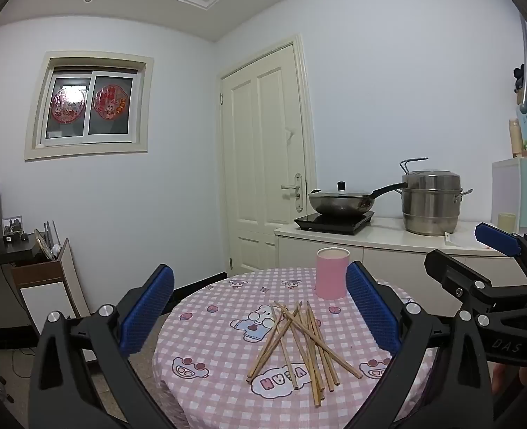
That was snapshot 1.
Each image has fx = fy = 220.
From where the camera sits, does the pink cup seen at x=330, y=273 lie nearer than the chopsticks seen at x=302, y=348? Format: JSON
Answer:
{"value": false}
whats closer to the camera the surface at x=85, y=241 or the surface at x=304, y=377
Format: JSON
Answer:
{"value": "surface at x=304, y=377"}
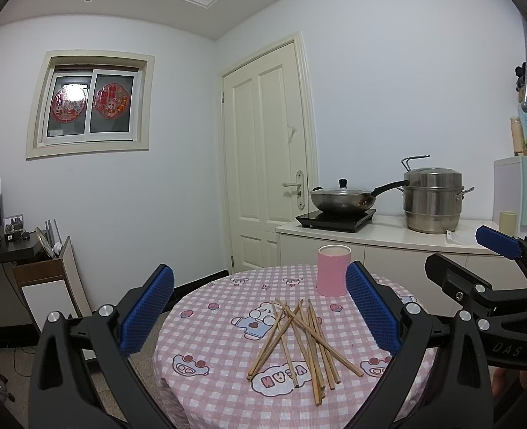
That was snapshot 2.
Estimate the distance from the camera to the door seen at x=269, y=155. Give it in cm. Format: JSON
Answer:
{"value_cm": 151}
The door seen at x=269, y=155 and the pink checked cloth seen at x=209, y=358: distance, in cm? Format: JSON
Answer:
{"value_cm": 139}
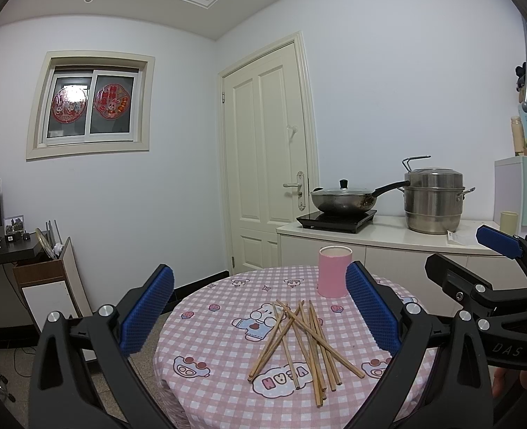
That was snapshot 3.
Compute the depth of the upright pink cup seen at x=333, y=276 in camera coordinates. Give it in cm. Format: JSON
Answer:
{"value_cm": 45}
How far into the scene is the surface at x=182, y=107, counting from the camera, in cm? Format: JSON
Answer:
{"value_cm": 160}
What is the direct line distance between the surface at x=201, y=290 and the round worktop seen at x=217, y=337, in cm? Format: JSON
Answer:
{"value_cm": 20}
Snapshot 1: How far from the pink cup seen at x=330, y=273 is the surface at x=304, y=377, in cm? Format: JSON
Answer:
{"value_cm": 25}
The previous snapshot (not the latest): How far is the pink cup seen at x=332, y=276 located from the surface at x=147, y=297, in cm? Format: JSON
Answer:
{"value_cm": 44}
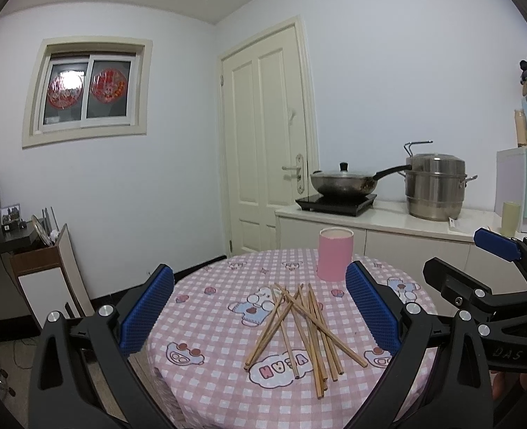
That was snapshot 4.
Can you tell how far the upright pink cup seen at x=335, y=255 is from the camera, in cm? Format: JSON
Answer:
{"value_cm": 44}
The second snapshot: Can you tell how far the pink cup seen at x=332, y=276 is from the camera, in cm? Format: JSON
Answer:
{"value_cm": 46}
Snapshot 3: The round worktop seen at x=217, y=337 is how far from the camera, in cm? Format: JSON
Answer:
{"value_cm": 35}
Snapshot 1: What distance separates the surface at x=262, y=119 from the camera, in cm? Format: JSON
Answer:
{"value_cm": 150}
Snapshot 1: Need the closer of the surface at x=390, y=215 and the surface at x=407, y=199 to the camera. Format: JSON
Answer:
{"value": "surface at x=407, y=199"}
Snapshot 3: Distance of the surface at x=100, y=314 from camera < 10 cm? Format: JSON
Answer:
{"value": true}
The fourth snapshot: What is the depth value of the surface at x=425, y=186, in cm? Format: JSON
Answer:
{"value_cm": 61}
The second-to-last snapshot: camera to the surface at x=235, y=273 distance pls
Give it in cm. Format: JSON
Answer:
{"value_cm": 200}
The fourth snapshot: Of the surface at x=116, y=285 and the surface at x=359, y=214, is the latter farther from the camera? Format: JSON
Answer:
{"value": false}
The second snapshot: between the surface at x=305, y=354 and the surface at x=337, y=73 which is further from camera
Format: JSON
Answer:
{"value": "surface at x=337, y=73"}
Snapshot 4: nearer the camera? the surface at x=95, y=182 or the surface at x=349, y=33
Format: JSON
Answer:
{"value": "surface at x=349, y=33"}
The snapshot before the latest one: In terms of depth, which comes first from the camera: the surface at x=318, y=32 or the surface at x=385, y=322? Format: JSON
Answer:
{"value": "surface at x=385, y=322"}
